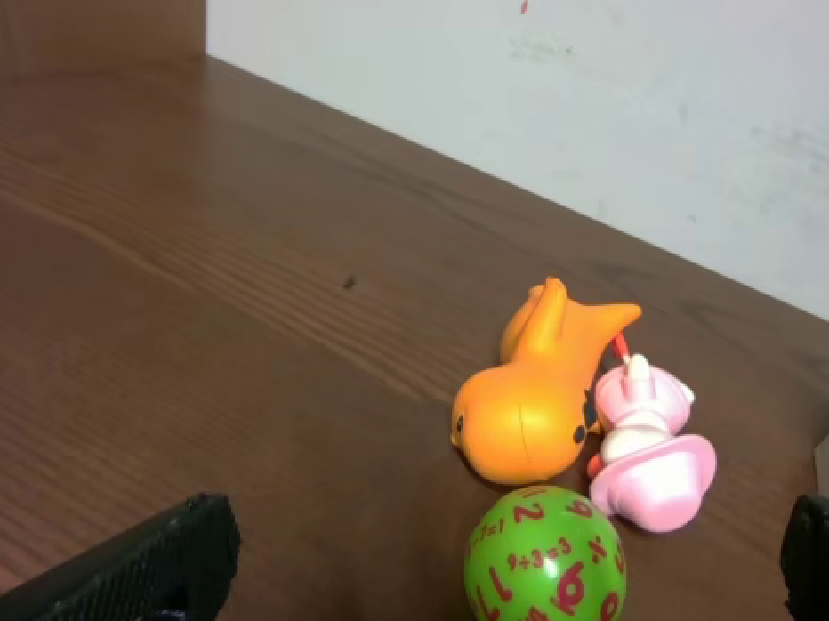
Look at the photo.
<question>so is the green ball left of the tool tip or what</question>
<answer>No</answer>
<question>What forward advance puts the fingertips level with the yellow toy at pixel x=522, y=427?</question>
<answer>15.4 centimetres</answer>
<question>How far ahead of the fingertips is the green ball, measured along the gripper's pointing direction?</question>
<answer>8.2 centimetres</answer>
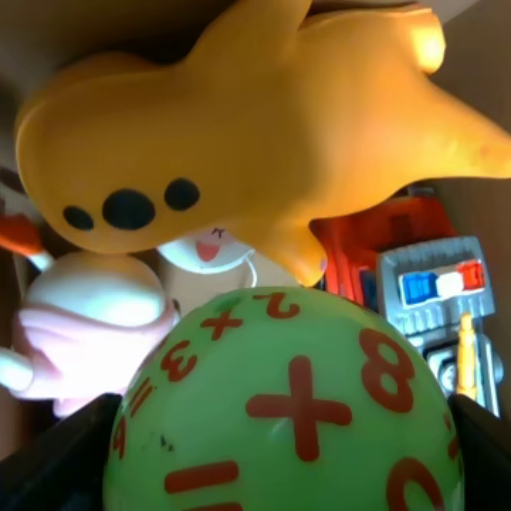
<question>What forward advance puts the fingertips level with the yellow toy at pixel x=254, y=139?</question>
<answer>6.1 centimetres</answer>
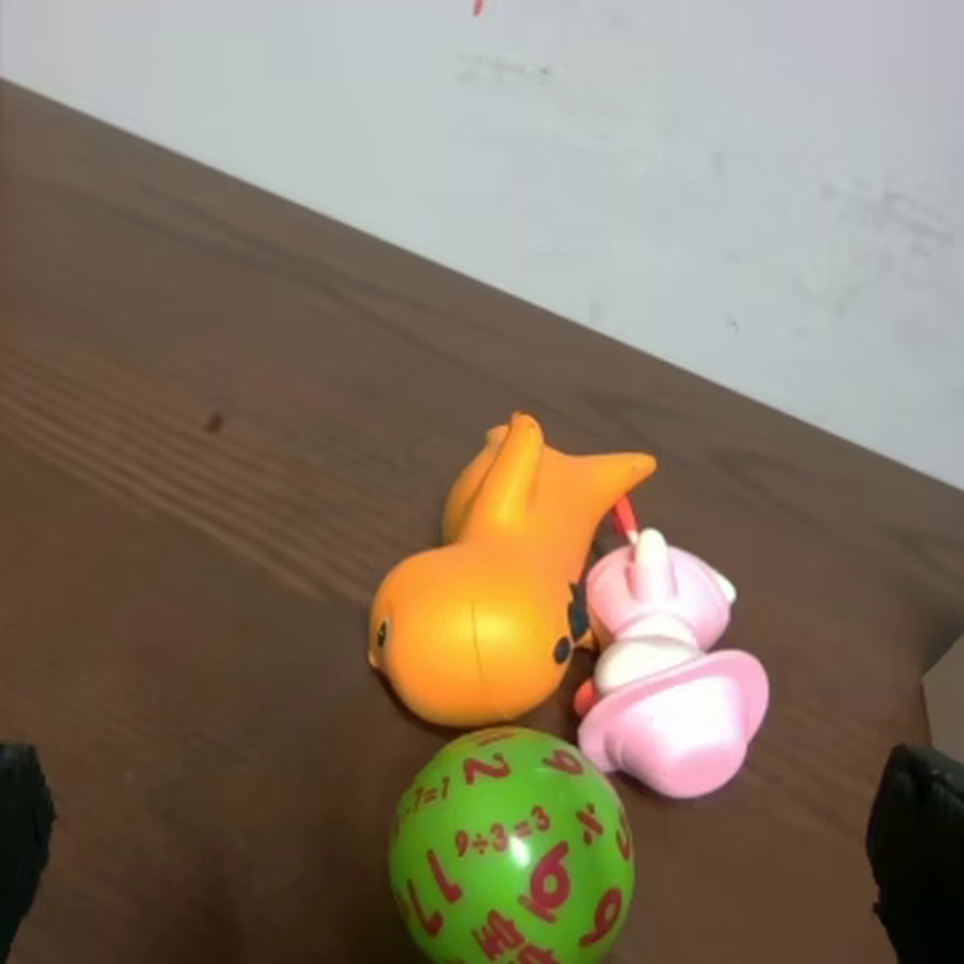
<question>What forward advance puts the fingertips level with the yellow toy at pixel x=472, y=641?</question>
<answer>15.3 centimetres</answer>
